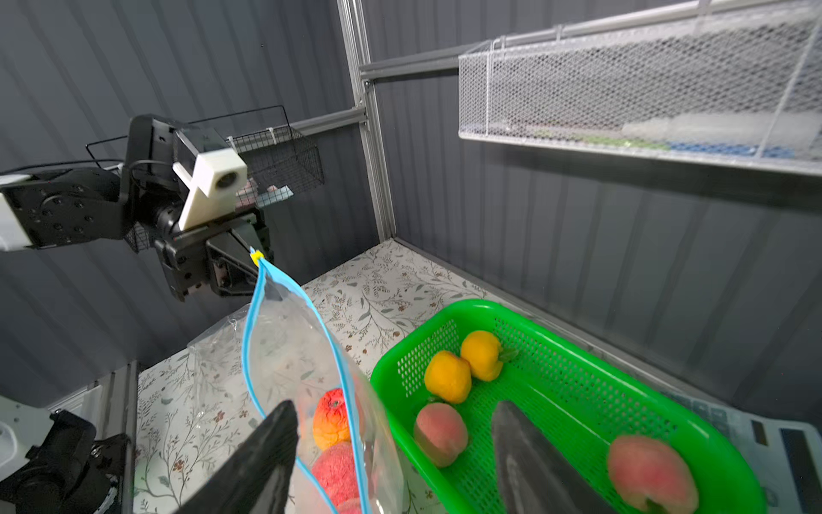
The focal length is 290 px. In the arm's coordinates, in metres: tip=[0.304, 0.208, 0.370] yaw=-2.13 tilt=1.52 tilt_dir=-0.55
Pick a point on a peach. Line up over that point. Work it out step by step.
Peach: at (649, 473)
Spot straight below the gripper: below the image
Error right in the image ≈ 0.235 m
Error up in the image ≈ 0.105 m
Image right, in the arm's axes = (cos(yaw), sin(yaw)) = (cos(-2.13), sin(-2.13)) = (-0.531, -0.848)
Image up, in the arm's axes = (-sin(yaw), cos(yaw)) = (0.848, -0.531)
Move = error right × image right + error up × image up = 0.235 × (-0.531, -0.848) + 0.105 × (0.848, -0.531) = (-0.036, -0.255) m
Goal = tip + move = (0.304, 0.208) + (-0.036, -0.255) = (0.268, -0.047) m
Distance to move = √((-0.036)² + (-0.255)²) = 0.258 m
Lined up before the move (within 0.02 m)? 0.258 ≥ 0.02, so no
